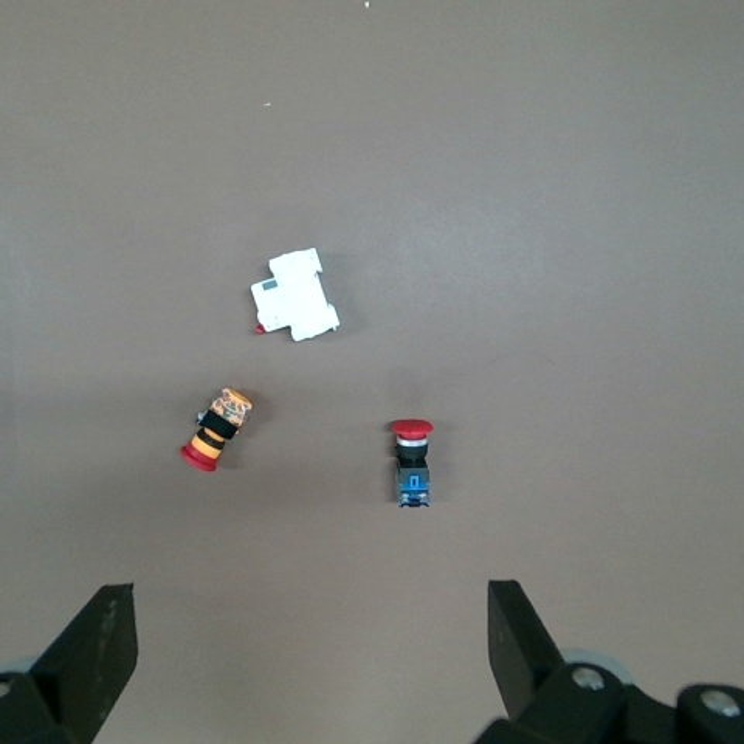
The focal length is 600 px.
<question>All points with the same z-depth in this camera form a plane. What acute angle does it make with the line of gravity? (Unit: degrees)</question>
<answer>84</answer>
